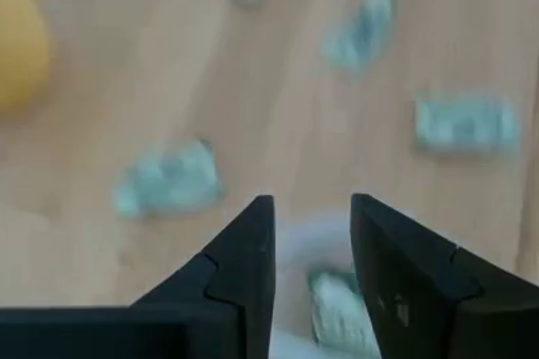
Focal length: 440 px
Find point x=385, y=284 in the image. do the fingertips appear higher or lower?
In the image, the fingertips appear higher than point x=385, y=284.
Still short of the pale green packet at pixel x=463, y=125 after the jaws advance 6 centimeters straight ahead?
Yes.
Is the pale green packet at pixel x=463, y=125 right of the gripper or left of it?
Should be right.
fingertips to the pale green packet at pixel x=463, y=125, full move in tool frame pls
Move 9.4 centimeters to the right, 2.1 centimeters down and 12.5 centimeters forward.
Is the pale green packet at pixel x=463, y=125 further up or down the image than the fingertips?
In the image, the pale green packet at pixel x=463, y=125 appears further up.
